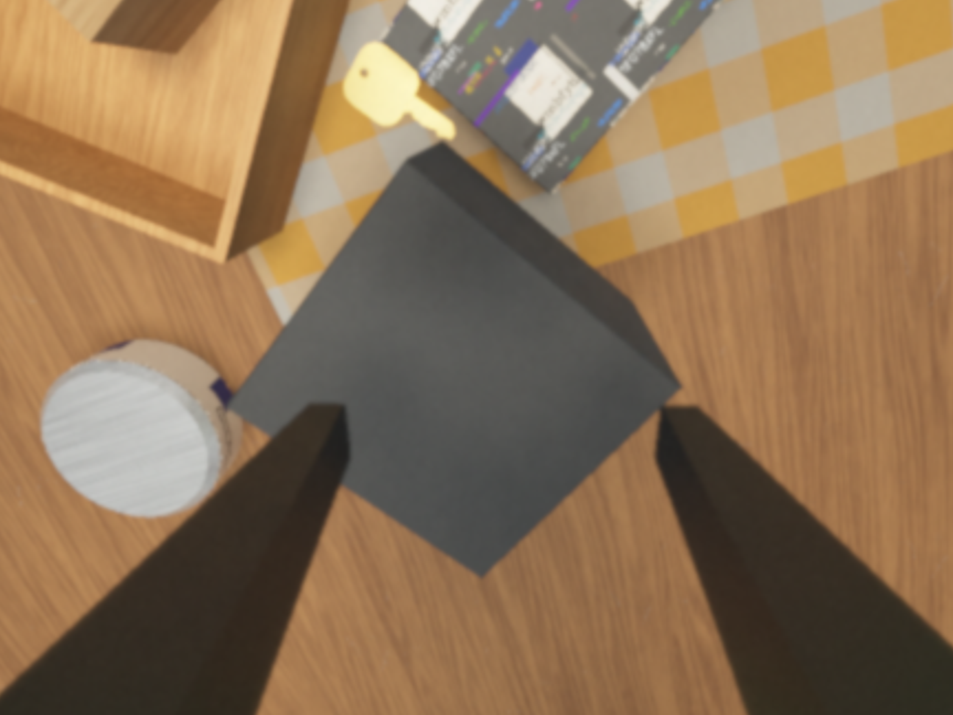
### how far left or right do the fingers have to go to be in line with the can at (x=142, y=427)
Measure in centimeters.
16.6 cm to the left

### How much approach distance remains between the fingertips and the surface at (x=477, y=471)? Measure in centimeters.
6.5 cm

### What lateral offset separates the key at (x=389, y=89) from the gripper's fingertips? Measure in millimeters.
47 mm to the left

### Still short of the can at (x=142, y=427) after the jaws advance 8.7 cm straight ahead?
yep

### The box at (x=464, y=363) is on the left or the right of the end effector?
left

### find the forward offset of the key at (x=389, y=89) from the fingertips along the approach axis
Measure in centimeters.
16.3 cm

